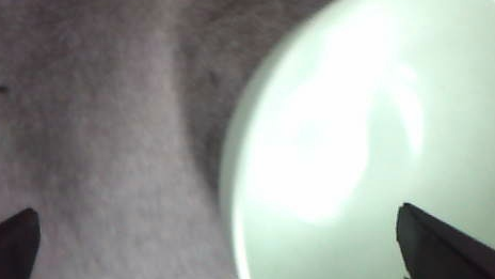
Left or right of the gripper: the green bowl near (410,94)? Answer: Pretty sure it's right.
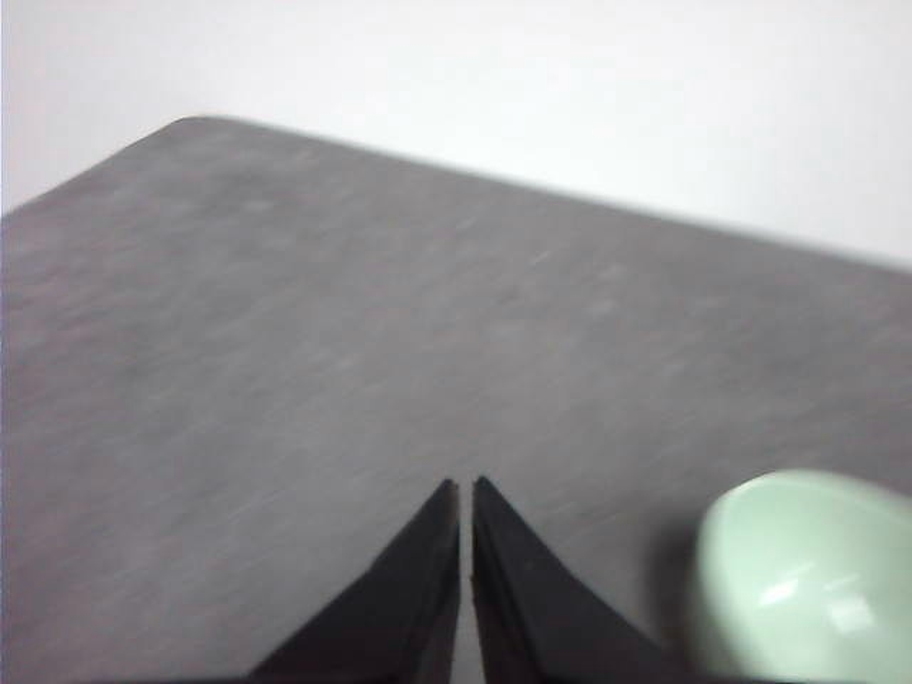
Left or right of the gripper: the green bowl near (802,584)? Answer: Pretty sure it's right.
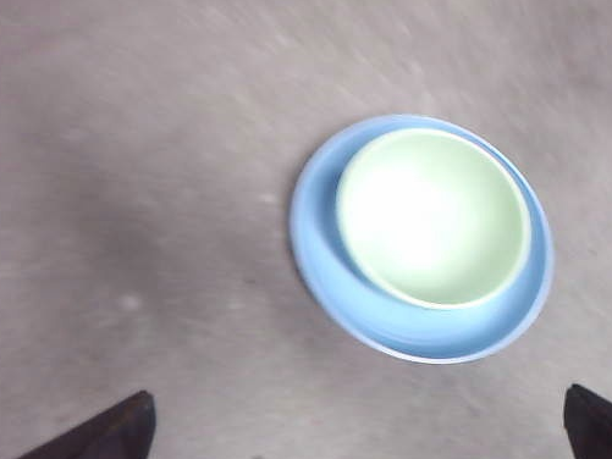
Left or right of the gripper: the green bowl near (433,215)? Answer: Pretty sure it's right.
